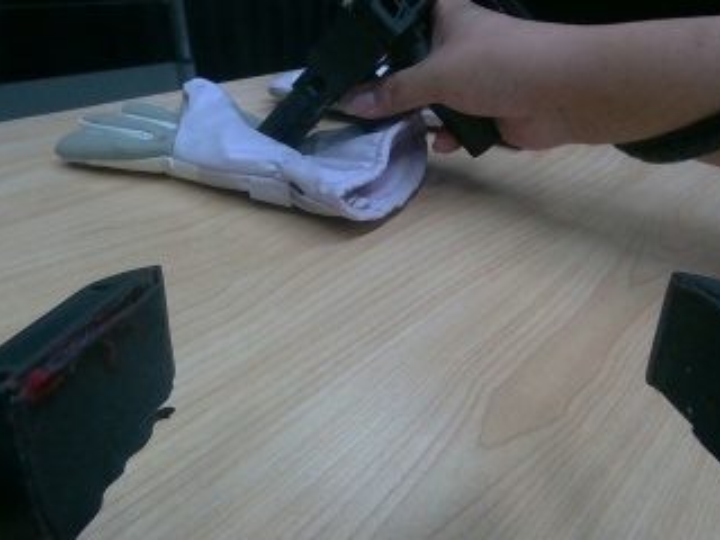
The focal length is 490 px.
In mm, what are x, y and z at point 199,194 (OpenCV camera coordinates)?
(-100, -47, 306)

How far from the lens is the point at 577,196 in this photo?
31.0 cm

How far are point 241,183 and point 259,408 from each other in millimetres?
159

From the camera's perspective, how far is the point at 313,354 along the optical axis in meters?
0.189

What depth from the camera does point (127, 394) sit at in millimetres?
75

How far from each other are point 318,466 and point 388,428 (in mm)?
26

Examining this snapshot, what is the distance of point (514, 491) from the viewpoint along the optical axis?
0.142m

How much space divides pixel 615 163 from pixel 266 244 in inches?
10.54

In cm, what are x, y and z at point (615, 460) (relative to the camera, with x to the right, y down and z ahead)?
(8.0, 5.9, 15.1)

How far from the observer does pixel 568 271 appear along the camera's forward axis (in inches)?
9.40

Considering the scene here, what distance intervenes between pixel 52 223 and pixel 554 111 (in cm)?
27.7

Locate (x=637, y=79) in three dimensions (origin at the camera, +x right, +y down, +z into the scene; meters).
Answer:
(0.127, -0.087, 0.220)

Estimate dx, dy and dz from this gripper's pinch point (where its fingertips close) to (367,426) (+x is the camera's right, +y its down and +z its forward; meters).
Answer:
(-0.008, 0.044, 0.047)

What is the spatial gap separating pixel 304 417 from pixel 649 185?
0.287 meters

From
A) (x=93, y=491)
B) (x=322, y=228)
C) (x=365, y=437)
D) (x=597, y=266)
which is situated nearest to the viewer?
(x=93, y=491)

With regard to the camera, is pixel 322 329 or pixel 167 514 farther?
pixel 322 329

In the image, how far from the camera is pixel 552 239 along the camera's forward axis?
265mm

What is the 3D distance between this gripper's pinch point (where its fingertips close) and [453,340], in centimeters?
8.9

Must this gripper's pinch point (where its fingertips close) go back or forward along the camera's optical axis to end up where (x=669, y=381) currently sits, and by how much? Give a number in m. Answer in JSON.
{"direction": "back", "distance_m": 0.027}

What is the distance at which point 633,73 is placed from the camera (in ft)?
0.721

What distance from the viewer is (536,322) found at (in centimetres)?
20.6

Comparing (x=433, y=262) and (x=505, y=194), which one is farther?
(x=505, y=194)

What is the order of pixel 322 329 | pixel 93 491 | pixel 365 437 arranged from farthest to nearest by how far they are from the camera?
pixel 322 329 → pixel 365 437 → pixel 93 491

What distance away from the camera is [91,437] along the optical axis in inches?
2.58

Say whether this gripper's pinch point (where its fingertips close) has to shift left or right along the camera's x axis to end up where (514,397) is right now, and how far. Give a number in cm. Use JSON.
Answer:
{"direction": "right", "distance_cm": 4.4}

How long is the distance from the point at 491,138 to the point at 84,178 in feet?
0.863

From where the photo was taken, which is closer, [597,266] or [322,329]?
[322,329]
